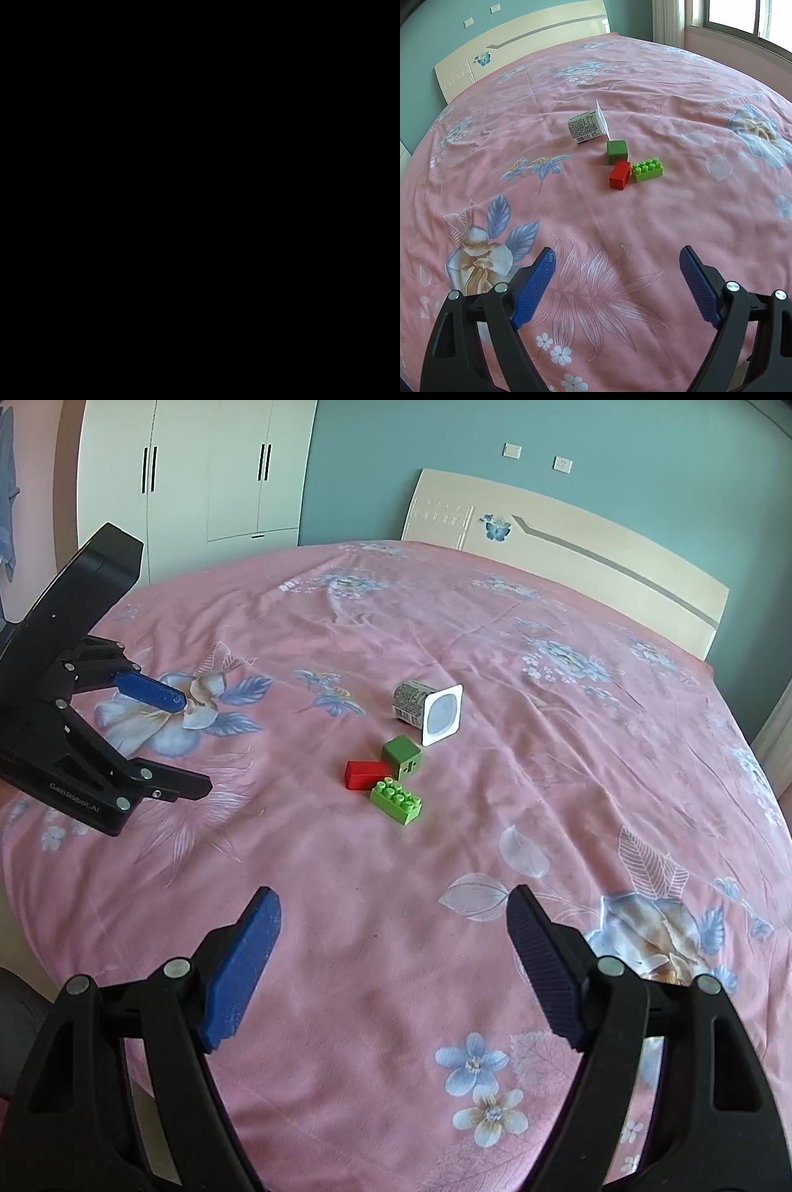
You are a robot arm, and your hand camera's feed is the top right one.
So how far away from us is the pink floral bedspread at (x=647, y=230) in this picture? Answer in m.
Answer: about 0.220 m
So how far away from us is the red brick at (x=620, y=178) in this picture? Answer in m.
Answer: about 0.252 m
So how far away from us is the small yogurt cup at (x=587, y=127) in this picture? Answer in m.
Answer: about 0.293 m
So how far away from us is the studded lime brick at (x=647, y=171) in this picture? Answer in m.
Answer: about 0.261 m
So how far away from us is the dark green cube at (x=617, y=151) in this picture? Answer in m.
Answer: about 0.271 m
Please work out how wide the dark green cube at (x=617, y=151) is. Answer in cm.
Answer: about 3.1 cm
